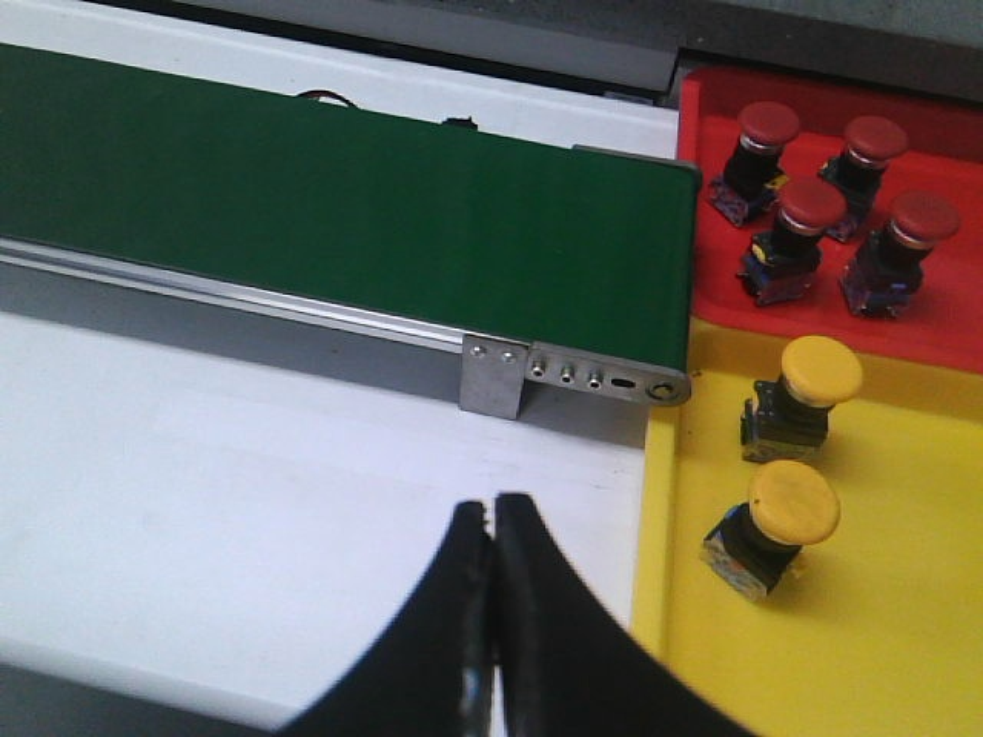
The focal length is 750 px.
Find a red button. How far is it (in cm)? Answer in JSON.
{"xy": [770, 123], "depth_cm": 46.8}
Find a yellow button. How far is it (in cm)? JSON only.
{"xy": [793, 502], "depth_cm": 32.1}
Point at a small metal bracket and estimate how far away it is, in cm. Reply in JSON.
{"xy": [493, 361], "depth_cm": 38.4}
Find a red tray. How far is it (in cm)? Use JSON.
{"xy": [940, 330], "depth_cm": 47.8}
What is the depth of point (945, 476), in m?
0.418
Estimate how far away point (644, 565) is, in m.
0.360
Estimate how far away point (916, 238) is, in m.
0.426
